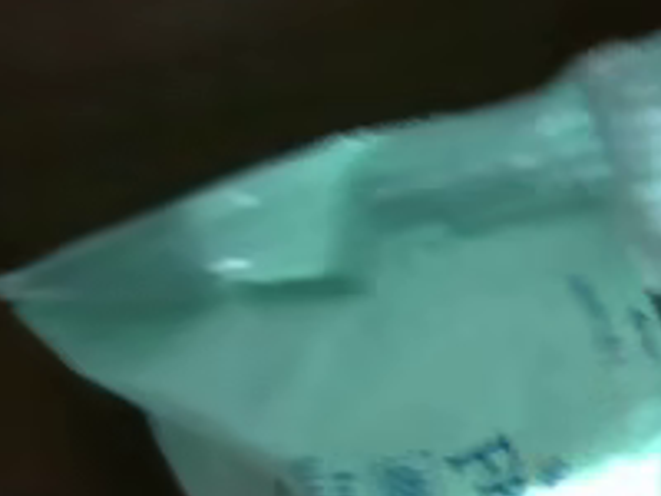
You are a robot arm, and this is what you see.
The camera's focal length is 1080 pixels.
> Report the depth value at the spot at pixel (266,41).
Approximately 8.2 cm
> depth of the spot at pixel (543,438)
Approximately 8.7 cm
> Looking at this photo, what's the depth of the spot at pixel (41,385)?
Approximately 8.2 cm
